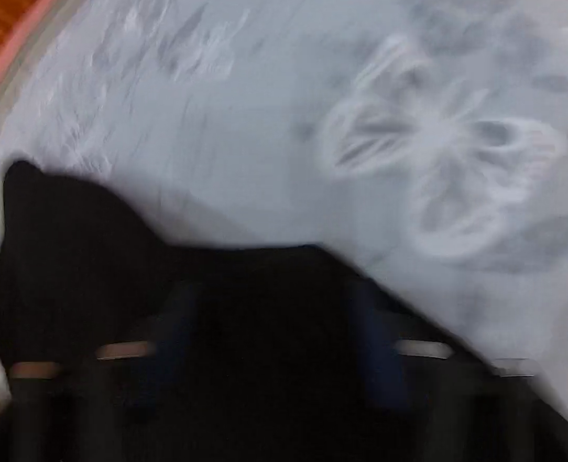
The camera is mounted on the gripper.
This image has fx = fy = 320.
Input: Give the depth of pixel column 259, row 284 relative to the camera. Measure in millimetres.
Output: ~138 mm
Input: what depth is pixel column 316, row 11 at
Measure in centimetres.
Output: ~18.3 cm
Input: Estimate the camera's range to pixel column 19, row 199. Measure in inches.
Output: ~9.3 in
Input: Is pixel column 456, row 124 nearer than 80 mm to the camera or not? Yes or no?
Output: No
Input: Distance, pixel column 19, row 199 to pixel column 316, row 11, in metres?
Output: ~0.309 m
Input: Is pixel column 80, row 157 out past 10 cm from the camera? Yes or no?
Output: Yes
